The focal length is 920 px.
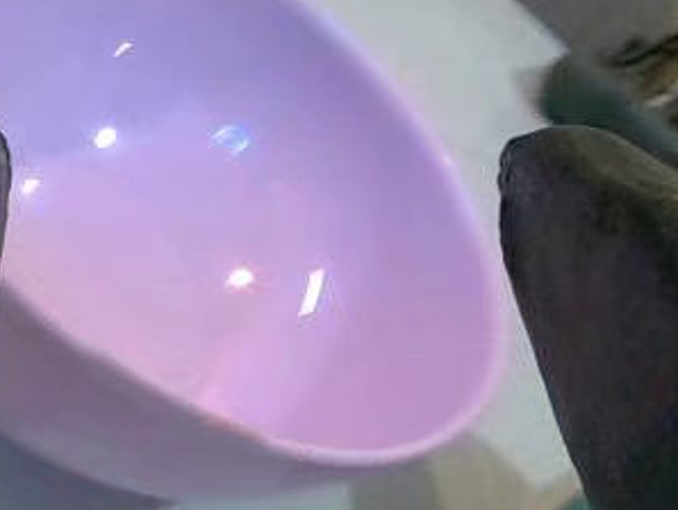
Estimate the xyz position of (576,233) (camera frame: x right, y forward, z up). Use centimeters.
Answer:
(2.1, 8.9, 0.2)

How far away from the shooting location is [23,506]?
169mm

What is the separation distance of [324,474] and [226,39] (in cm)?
12.6

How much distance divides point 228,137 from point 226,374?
0.062 m

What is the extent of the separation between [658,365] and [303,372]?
0.149 m

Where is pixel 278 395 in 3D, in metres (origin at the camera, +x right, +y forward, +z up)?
(-0.015, 0.217, -0.032)

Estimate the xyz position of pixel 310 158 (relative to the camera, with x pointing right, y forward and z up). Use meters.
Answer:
(-0.008, 0.241, 0.025)

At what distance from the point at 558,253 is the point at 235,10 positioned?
15.5 cm

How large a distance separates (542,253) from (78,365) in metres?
0.060

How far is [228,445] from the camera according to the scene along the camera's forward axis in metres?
0.129

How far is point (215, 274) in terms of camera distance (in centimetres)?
23.4

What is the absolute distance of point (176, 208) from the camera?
23.6 centimetres

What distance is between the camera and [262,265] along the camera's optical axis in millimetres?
237

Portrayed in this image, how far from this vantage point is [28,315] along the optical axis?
0.380 ft

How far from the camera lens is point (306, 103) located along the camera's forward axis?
0.239 m

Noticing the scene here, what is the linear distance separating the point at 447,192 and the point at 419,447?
0.083 meters

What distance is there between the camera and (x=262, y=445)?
0.129 m

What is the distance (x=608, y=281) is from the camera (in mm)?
83
